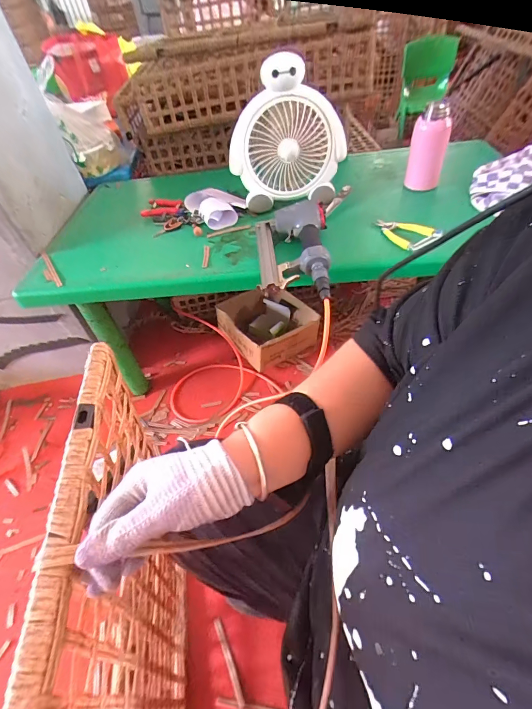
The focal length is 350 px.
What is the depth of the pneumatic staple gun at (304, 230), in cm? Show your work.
Edge pixels: (320, 204), (320, 299)
Actual size ≈ 17.8 cm
Size in the image = 299 − 204 = 95 px
Distance = focal length × actual size / size in the image = 350 × 17.8 / 95 = 65.6 cm
